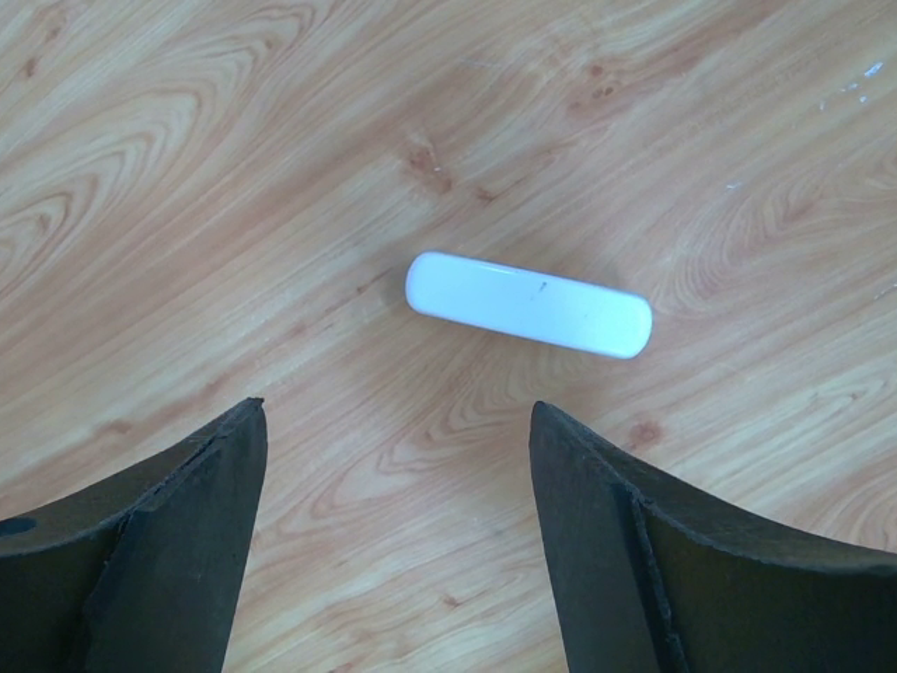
how much further forward from the jaw tips to the white rounded bar @ (541,307)
Measure in mm. Tell me briefly. Approximately 91 millimetres.
How far is the white rounded bar @ (541,307) laterally from where the fingertips are? Measure in mm. Tell me briefly. 59 millimetres to the right, roughly.
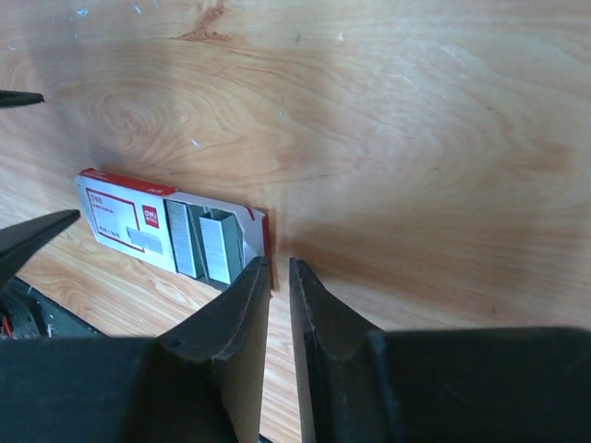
how much further forward from the jaw tips to the box @ (193,234)
Measure in mm. Tell me briefly. Approximately 21 millimetres.
How far is the box @ (193,234) laterally from where the fingertips are? Measure in mm. Tell me briefly. 32 millimetres to the left, roughly.
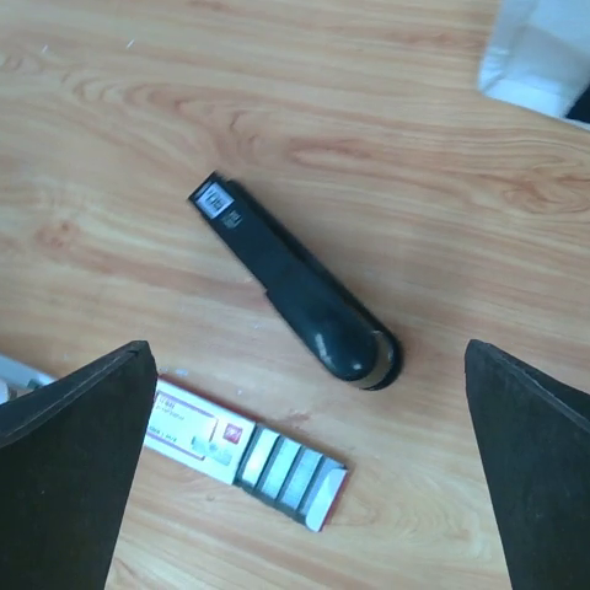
how much further forward from the jaw tips to the black stapler @ (348,341)
Measure in mm. Tell me briefly. Approximately 53 millimetres.
How far is the black stapler @ (348,341) laterally from where the fingertips are? Measure in mm. Tell me briefly. 23 millimetres to the right, roughly.
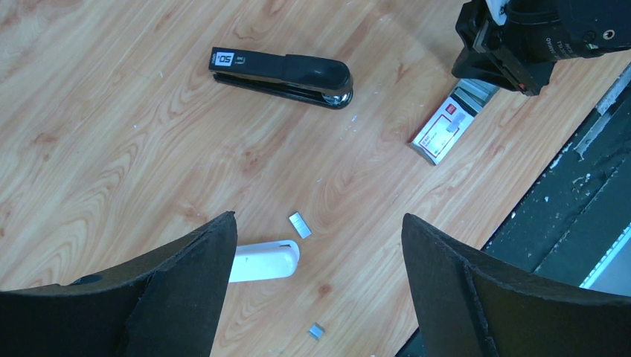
how much further forward from the jaw tips to the white printed label @ (224,56)
Measure in mm. Tell me briefly. Approximately 216 millimetres.
How far is the long black stapler @ (309,79) laterally from where the fingertips are? Measure in mm. Tell me briefly. 10 millimetres to the left, roughly.
